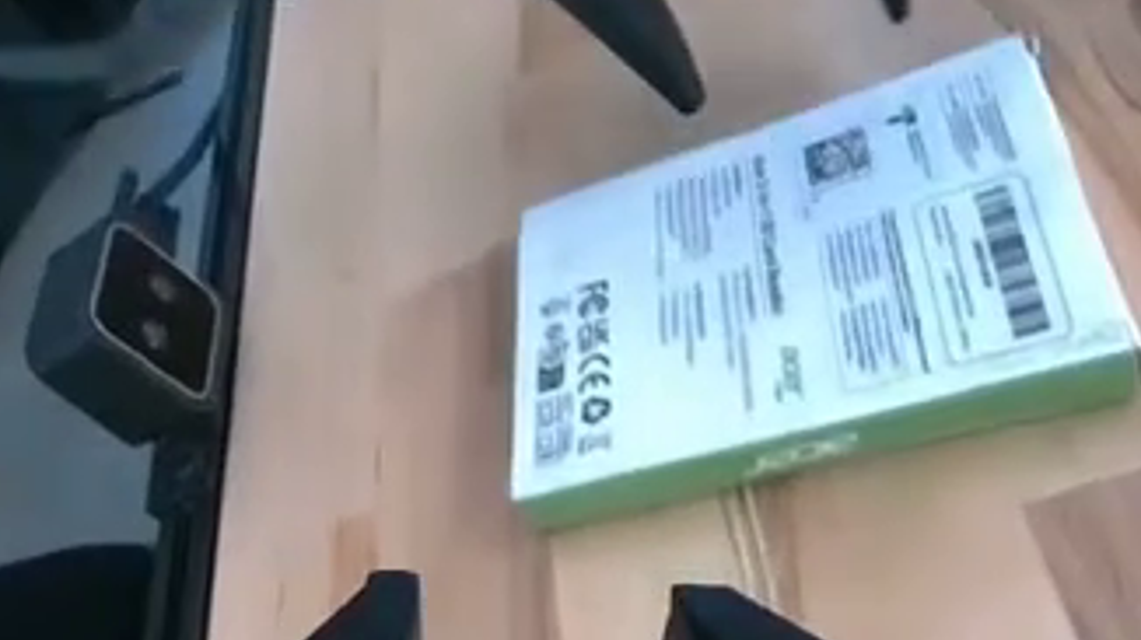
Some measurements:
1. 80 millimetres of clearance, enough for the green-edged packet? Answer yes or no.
no
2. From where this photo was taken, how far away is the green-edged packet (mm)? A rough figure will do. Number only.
226
